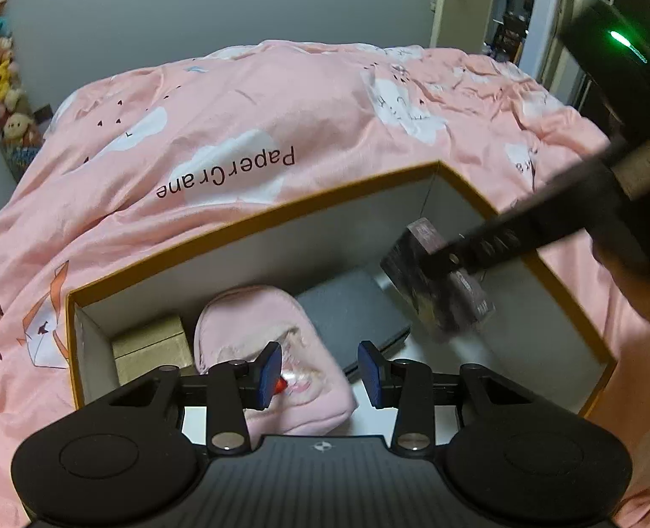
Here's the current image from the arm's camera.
<question>Seen from the camera, which is farther off, the surface at (218, 375) or the surface at (404, 511)?</question>
<answer>surface at (218, 375)</answer>
<question>Report the depth value at the surface at (524, 174). Report lengths in centimetres. Just the number.</question>
<answer>44.6</answer>
<question>When you look at this photo, can you tell me which of the two, the surface at (66, 226) or the surface at (435, 501), is positioned farther away from the camera that took it?</question>
<answer>surface at (66, 226)</answer>
